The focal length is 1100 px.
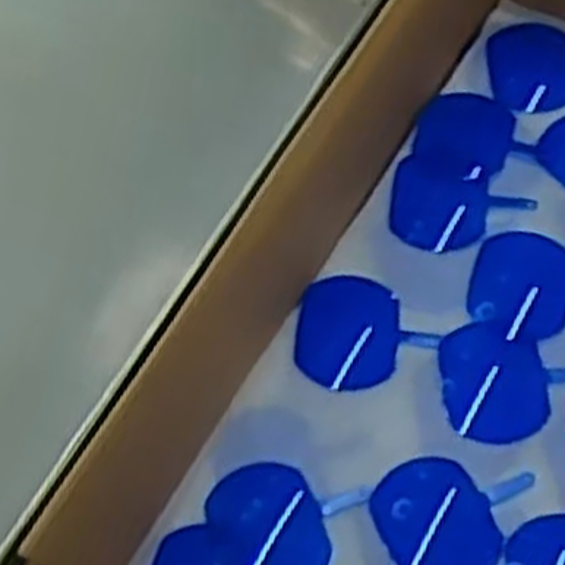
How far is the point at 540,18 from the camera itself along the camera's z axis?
604 mm

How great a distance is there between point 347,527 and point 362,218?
6.19 inches

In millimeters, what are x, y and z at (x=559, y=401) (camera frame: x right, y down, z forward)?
(129, 55, 514)

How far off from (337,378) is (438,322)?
0.185 feet

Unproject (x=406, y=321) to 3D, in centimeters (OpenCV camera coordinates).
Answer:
(6.0, 1.9, 53.6)

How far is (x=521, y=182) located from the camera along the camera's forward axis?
0.559 m

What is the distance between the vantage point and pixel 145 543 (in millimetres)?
500

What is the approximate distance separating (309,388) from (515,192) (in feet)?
0.482

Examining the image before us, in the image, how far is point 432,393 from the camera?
0.517m

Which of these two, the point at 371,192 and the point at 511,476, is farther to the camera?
the point at 371,192

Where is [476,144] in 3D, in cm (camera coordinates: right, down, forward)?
(10.2, -7.3, 57.5)

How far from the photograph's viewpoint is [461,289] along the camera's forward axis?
0.539 metres

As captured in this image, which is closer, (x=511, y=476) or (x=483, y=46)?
(x=511, y=476)

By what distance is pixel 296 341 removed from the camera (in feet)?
1.757

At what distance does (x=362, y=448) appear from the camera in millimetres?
511

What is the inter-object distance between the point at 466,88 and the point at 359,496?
0.234 meters

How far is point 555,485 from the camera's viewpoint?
49.4cm

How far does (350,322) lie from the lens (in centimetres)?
53.8

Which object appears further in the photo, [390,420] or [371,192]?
[371,192]

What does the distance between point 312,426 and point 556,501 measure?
0.374 feet

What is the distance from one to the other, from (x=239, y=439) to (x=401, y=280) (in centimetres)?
11.2
